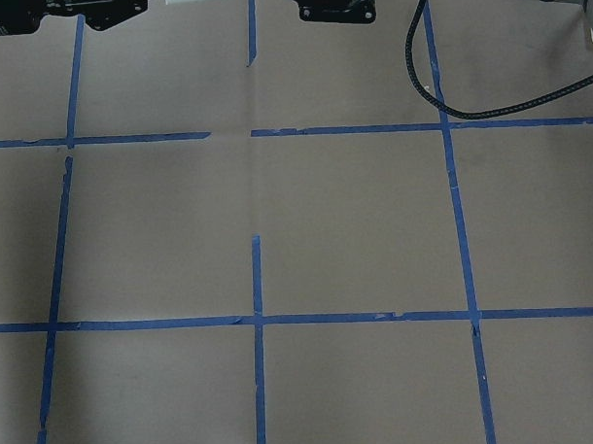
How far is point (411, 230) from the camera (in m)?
0.823
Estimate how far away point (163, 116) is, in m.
0.903
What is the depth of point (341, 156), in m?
0.865
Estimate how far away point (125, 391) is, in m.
0.762
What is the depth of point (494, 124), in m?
0.870
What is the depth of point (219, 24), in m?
0.956
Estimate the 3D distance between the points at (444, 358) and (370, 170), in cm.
23.6
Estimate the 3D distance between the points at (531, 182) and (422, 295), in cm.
20.1
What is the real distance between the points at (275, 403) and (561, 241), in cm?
38.6
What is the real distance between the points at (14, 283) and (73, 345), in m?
0.109
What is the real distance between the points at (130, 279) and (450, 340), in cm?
37.6
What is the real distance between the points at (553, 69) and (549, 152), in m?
0.121
